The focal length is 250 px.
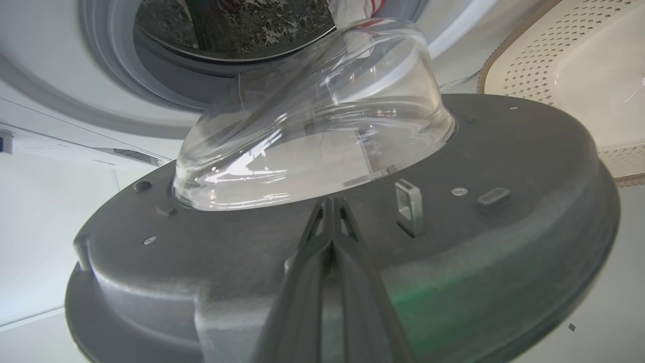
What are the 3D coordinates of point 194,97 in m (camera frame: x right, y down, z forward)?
(-0.137, -0.088, 0.267)

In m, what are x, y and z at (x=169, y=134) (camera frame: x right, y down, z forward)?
(-0.194, -0.056, 0.316)

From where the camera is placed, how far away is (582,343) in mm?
394

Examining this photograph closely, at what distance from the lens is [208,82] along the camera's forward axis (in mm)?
290

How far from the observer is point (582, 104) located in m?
0.35

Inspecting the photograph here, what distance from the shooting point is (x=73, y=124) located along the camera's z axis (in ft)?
0.69

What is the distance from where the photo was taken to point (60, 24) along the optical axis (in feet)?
0.40

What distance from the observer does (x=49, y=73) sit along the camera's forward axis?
0.492 ft

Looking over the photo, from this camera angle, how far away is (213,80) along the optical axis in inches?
11.75

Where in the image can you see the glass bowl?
(312, 116)

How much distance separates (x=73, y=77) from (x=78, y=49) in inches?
1.31

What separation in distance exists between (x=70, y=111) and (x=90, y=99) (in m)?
0.02

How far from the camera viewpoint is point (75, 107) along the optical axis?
0.19m
